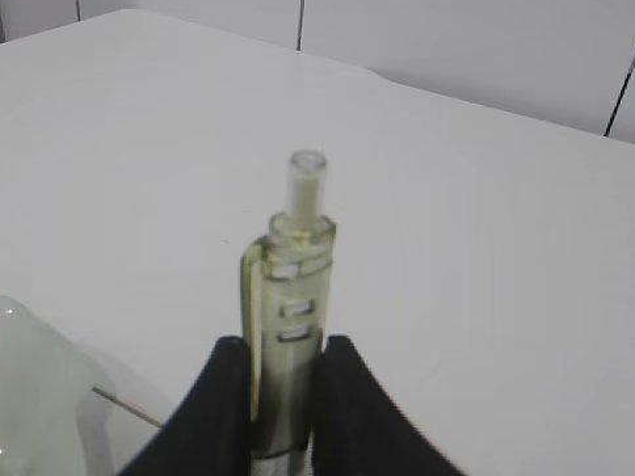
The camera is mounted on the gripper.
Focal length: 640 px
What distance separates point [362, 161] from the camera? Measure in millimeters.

634 millimetres

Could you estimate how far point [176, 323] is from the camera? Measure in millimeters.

419 millimetres

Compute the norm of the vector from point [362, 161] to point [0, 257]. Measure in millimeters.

337 millimetres

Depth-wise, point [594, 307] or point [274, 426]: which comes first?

point [274, 426]

